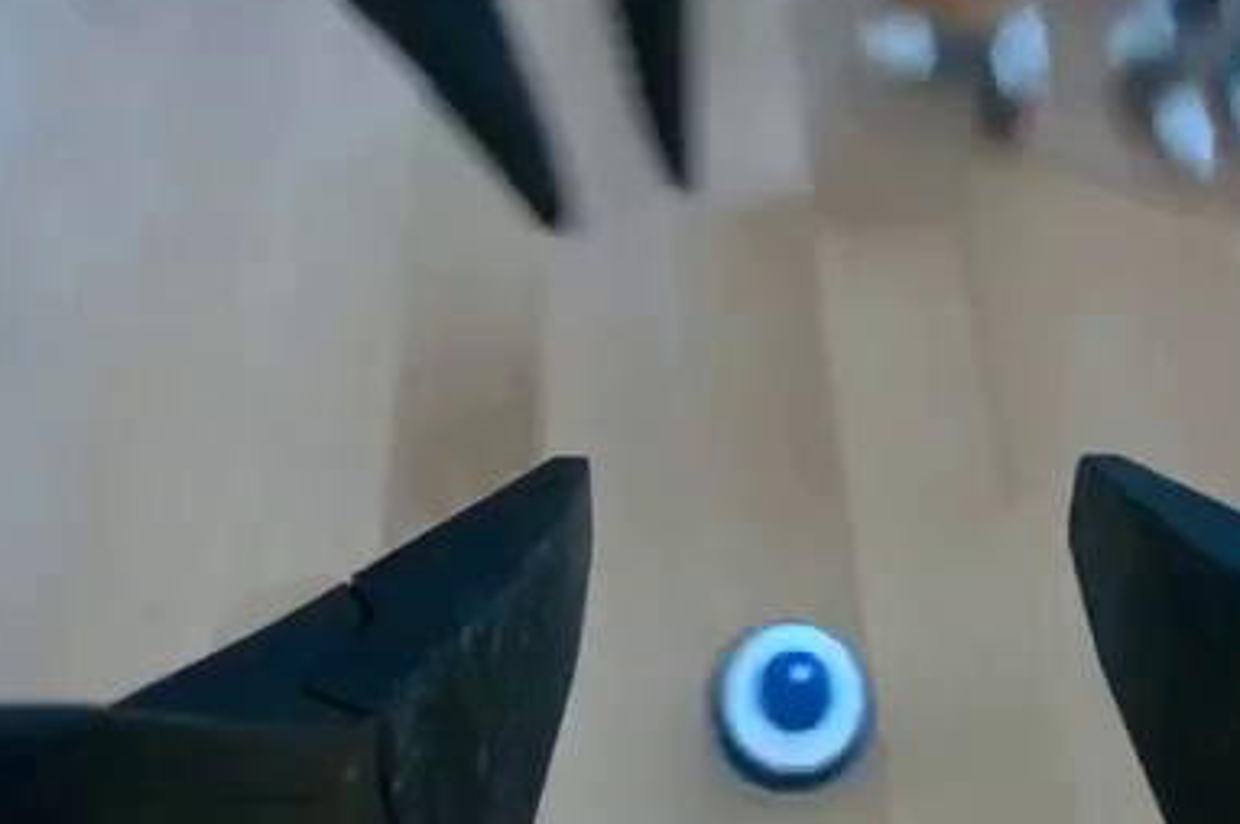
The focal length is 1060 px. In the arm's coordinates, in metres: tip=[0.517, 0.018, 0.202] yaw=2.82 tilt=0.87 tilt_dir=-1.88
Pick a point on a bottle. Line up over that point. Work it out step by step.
Bottle: pixel (790, 699)
Spot straight below the gripper: (776, 777)
Error right in the image ≈ 0.004 m
Error up in the image ≈ 0.019 m
Image right, in the arm's axes = (cos(yaw), sin(yaw)) = (cos(2.82), sin(2.82)) = (-0.949, 0.316)
Image up, in the arm's axes = (-sin(yaw), cos(yaw)) = (-0.316, -0.949)
Move = error right × image right + error up × image up = 0.004 × (-0.949, 0.316) + 0.019 × (-0.316, -0.949) = (-0.010, -0.017) m
Goal = tip + move = (0.517, 0.018) + (-0.010, -0.017) = (0.507, 0.001) m
Length of the move = √((-0.010)² + (-0.017)²) = 0.01972 m
Lined up to begin with (within 0.02 m)? 0.01972 < 0.02, so yes
